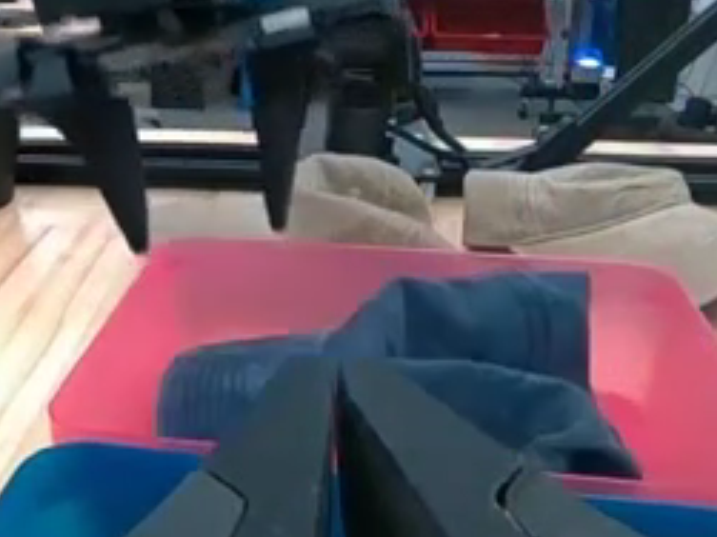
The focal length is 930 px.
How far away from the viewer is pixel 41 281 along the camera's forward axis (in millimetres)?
583

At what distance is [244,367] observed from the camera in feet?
1.322

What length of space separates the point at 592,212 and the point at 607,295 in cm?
19.3

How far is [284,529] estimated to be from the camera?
0.214ft

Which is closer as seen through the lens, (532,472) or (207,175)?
(532,472)

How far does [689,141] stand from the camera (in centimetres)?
94.1

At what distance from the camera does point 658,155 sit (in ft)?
2.731

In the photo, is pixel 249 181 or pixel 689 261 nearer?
pixel 689 261

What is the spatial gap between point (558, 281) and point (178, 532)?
1.305 ft

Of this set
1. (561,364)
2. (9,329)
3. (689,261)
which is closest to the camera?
(561,364)

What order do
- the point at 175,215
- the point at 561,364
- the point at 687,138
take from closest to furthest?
the point at 561,364, the point at 175,215, the point at 687,138

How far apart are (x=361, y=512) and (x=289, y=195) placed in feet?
0.944

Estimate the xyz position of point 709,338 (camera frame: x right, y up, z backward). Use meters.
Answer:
(0.141, -0.028, -0.395)

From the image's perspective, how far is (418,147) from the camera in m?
0.784

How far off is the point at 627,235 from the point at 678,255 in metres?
0.035

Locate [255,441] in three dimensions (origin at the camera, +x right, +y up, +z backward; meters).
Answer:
(-0.009, -0.015, -0.080)

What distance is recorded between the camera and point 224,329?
48.9 centimetres

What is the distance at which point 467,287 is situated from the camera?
1.431 ft

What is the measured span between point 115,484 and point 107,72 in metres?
0.170

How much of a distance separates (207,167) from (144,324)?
0.359m

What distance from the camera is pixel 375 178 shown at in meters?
0.626

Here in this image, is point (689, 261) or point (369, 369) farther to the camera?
point (689, 261)

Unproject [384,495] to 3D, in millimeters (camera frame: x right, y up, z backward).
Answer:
(2, -20, -83)
